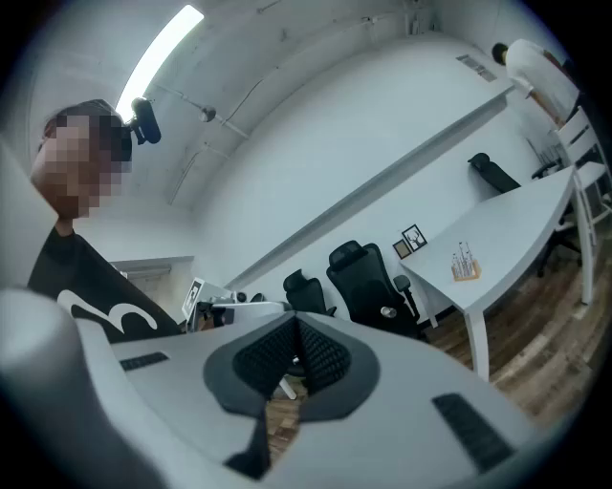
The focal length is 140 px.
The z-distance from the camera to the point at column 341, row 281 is 1.2 metres.
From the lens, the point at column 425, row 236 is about 1.0 metres away.
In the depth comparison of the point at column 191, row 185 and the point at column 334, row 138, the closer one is the point at column 334, row 138.
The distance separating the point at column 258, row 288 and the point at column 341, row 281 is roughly 1.1 metres.
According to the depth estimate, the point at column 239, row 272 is 1.7 metres from the camera.
